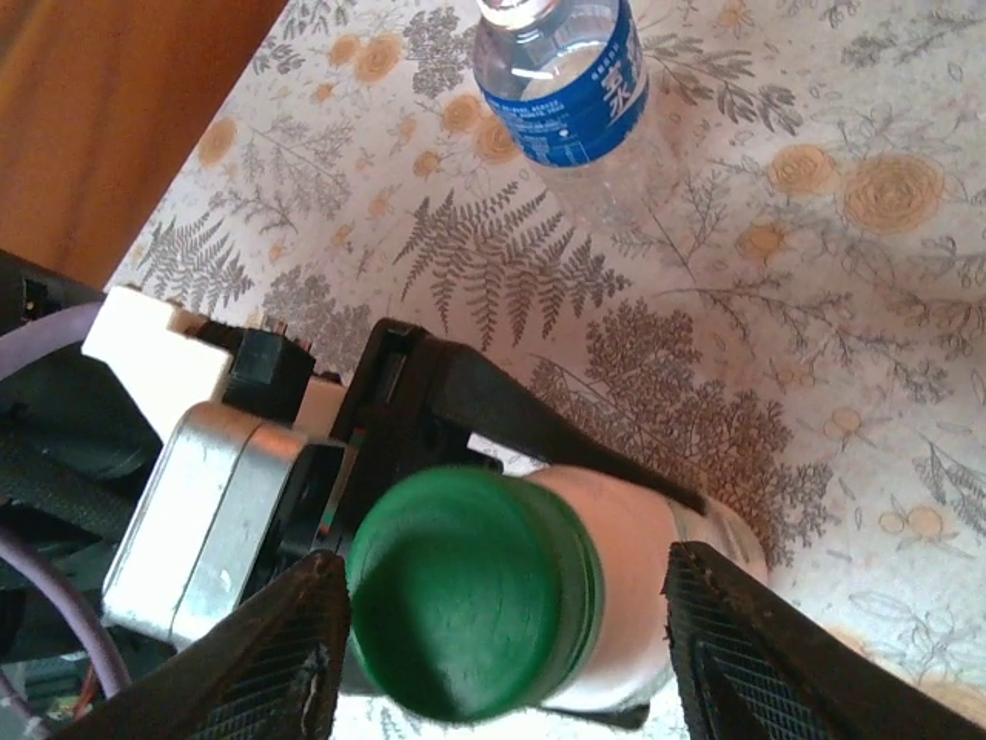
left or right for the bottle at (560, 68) The answer is right.
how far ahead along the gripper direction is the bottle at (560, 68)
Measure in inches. About 6.8 in, forward only.
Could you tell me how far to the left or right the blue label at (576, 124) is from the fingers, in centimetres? Looks like 2.9 cm to the right.
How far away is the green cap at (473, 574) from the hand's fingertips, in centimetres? 0.8 cm away.
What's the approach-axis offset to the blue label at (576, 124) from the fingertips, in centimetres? About 17.8 cm along the axis.
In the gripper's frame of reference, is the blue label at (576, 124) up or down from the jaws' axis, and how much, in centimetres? It's 5.4 cm up.
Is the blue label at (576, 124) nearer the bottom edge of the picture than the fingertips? No.
